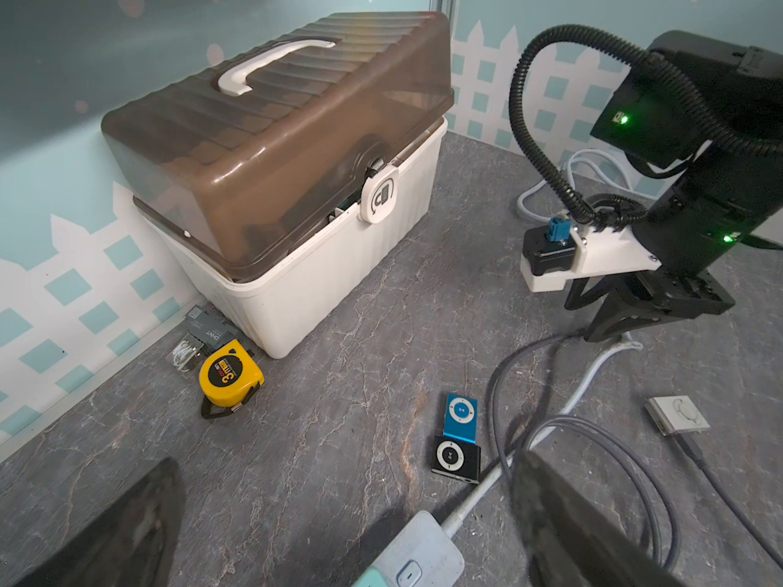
Relative to my fingers, the power strip at <415, 564> is on my right.
In the gripper's camera frame, the direction toward the power strip at <415, 564> is down.
Looking down the gripper's axis, the fingertips are behind the power strip at <415, 564> by 2.8 inches.
